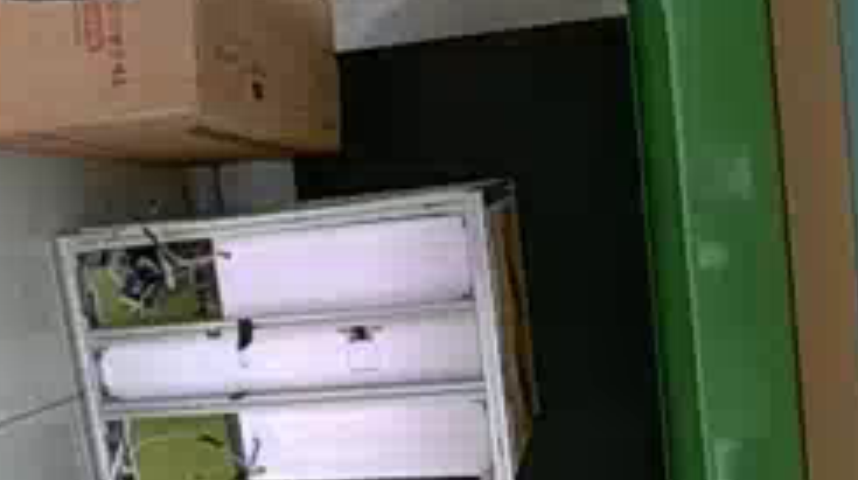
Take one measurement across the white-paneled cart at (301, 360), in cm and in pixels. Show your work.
Real span ~ 33.3 cm
Opposite edges: (284, 210), (315, 478)
Span in the image = sqrt((315 - 284)**2 + (478 - 210)**2) = 270 px
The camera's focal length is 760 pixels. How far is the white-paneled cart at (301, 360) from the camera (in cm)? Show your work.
Depth = focal length * real span / span in the image = 760 * 33.3 / 270 = 93.7 cm
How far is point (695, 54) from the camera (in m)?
0.448
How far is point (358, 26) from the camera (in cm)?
136.4
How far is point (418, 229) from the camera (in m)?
0.880
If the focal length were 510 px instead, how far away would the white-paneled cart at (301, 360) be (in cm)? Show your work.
Depth = focal length * real span / span in the image = 510 * 33.3 / 270 = 62.9 cm
